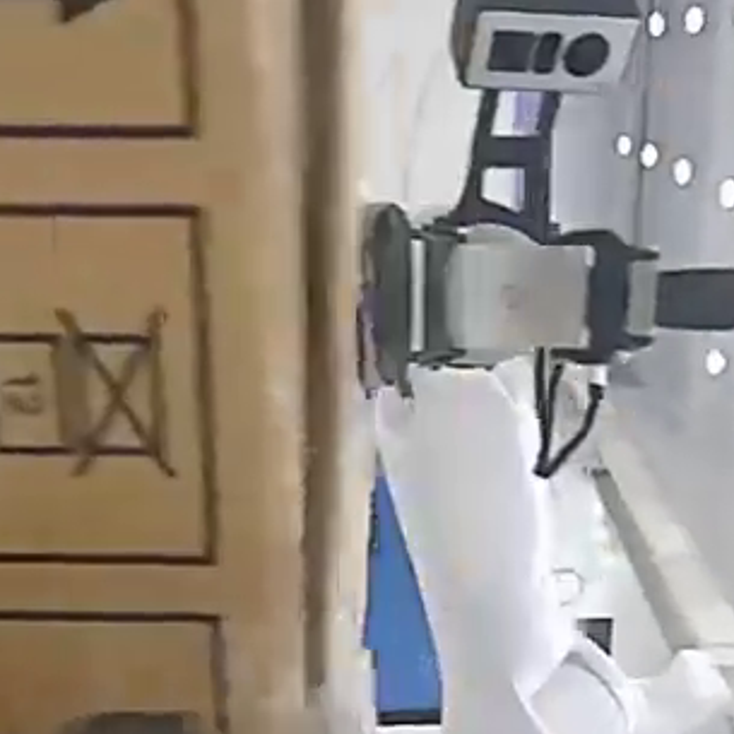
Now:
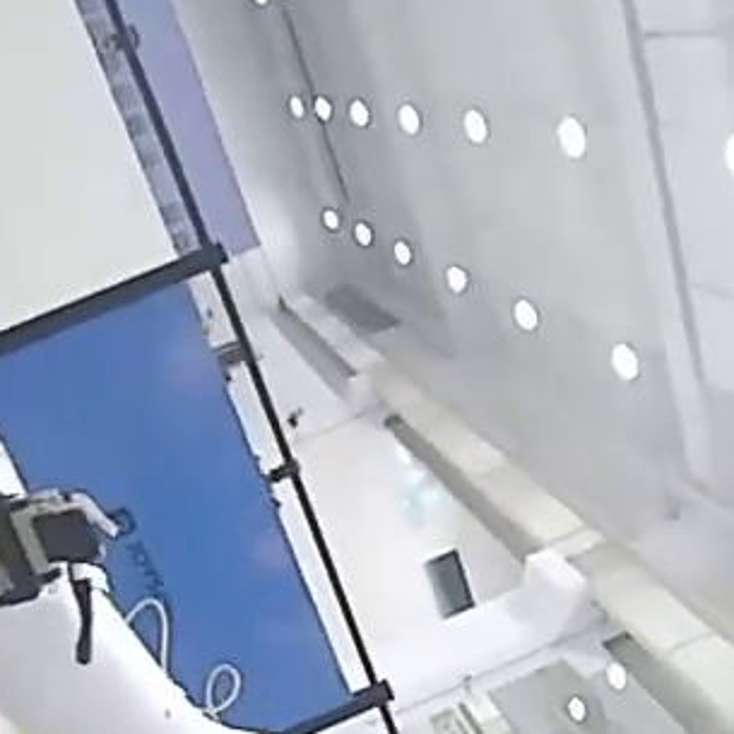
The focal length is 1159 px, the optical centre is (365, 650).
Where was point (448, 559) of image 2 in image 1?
[602, 624]
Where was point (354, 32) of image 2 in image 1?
[708, 93]
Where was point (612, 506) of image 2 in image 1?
out of view
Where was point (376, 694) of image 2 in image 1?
hidden
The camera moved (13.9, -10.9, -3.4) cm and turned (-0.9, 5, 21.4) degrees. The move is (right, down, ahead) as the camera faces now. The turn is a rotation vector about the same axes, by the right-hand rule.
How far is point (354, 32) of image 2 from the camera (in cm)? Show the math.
In image 1: (708, 93)
Lens distortion: too large to triangulate
Estimated depth ≈ 718.1 cm
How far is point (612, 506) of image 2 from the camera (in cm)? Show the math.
In image 1: out of view, so can't triangulate
Estimated depth ≈ 727.7 cm
